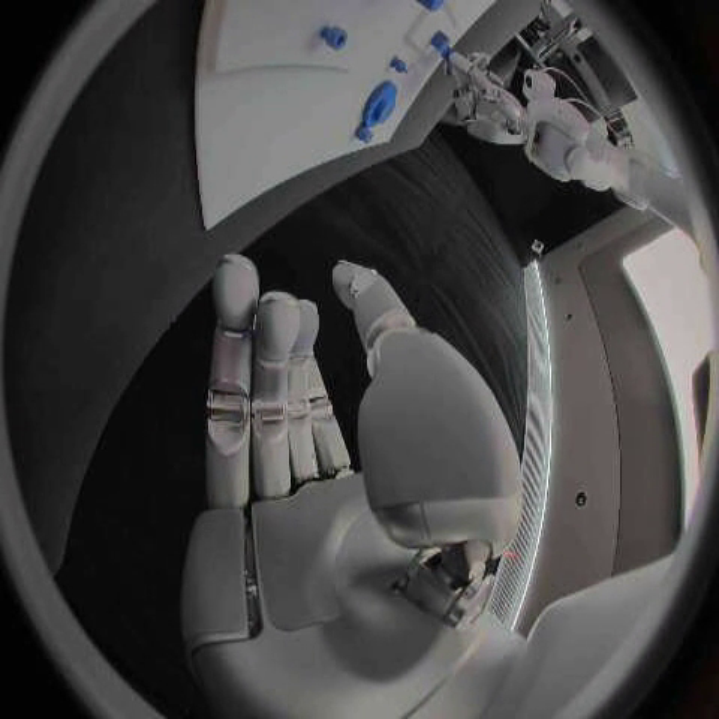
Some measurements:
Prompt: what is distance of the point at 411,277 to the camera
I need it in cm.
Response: Approximately 93.6 centimetres

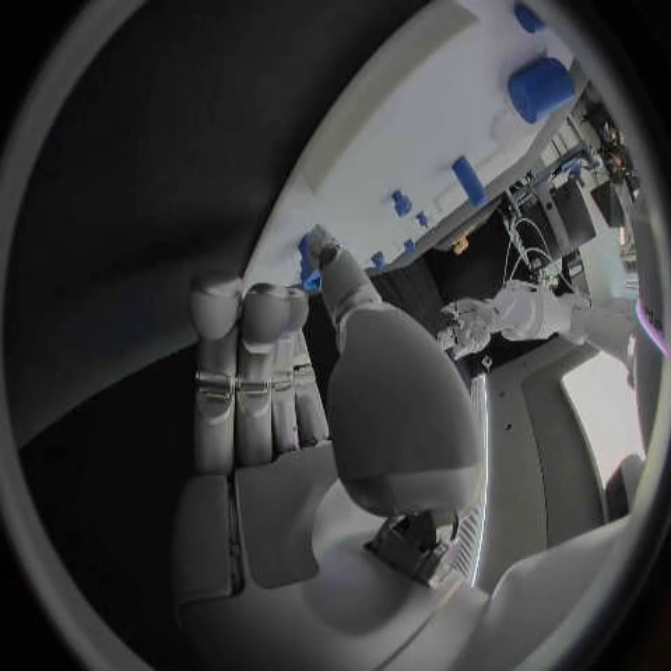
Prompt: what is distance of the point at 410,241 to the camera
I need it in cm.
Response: Approximately 33.1 centimetres

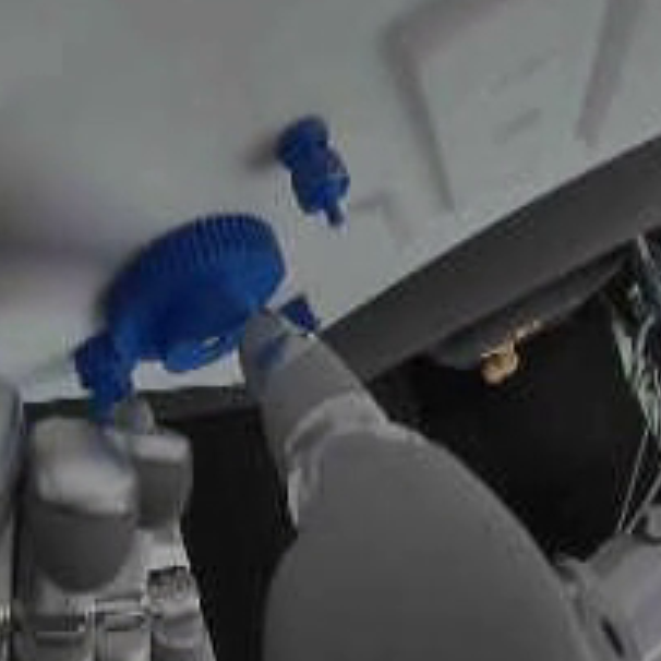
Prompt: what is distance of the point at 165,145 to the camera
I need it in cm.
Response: Approximately 9.0 centimetres

